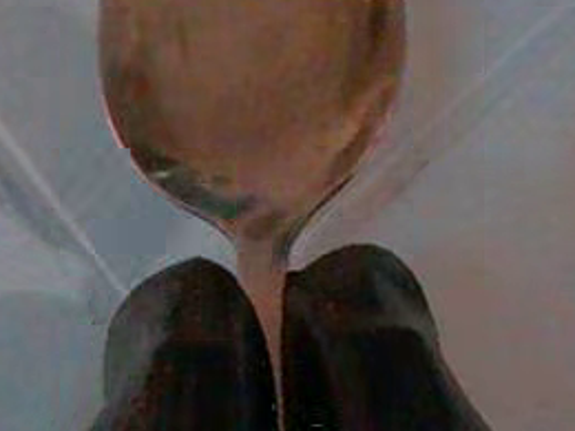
Of the two, the surface at 565,321 and the surface at 388,162, the farther is the surface at 388,162.
The photo places the surface at 489,272 at a depth of 122 mm.
distance from the shiny metal spoon seen at 251,1 to the surface at 489,65 is roughly 49 mm
Of the two, the surface at 489,65 and the shiny metal spoon seen at 251,1, the farther is the surface at 489,65.
